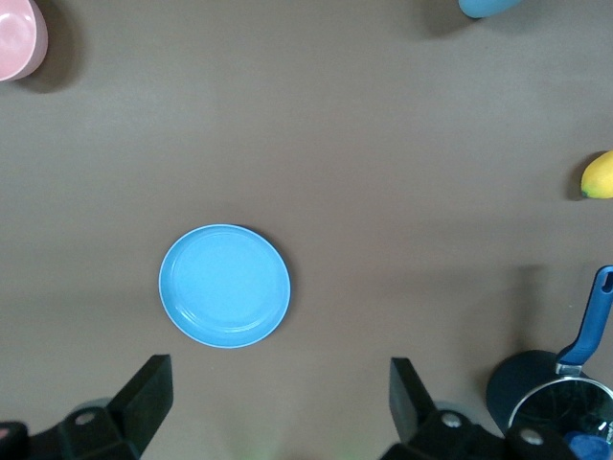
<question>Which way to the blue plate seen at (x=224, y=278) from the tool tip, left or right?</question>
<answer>Left.</answer>
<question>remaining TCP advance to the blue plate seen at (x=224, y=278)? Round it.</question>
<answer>16 inches.</answer>
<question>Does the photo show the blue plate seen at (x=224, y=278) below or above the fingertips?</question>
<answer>Above.</answer>
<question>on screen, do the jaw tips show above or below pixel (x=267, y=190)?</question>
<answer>Below.</answer>
